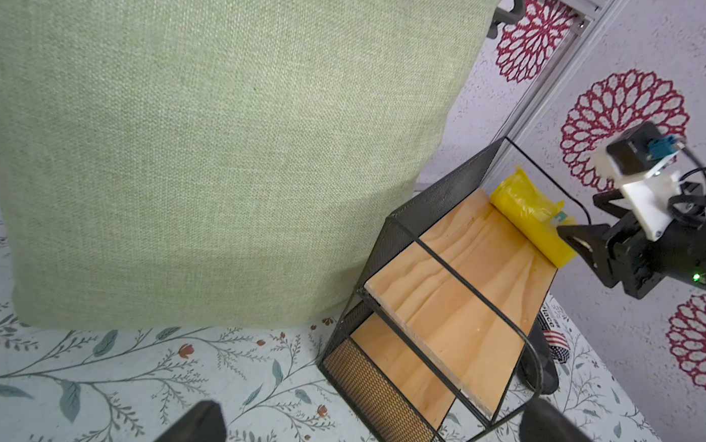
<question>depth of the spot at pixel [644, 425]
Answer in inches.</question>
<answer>20.9 in</answer>
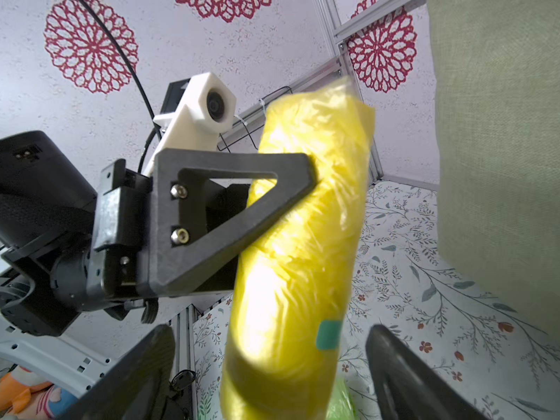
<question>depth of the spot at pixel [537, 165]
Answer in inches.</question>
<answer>9.1 in</answer>
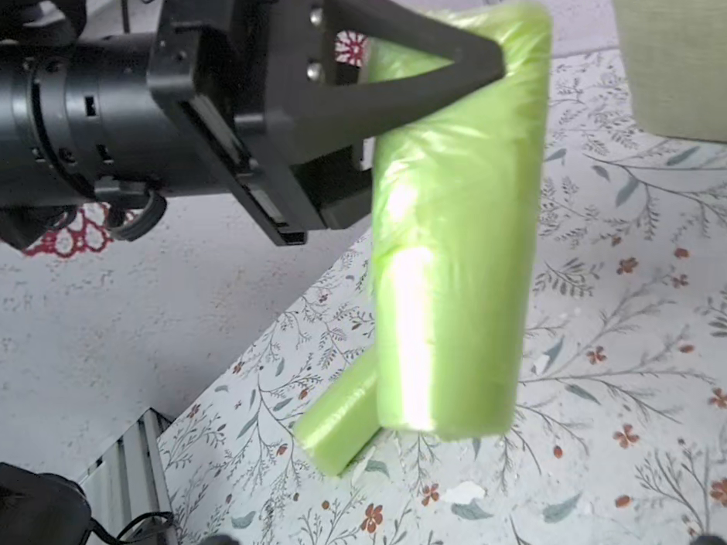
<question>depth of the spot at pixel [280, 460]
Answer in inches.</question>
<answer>18.7 in</answer>
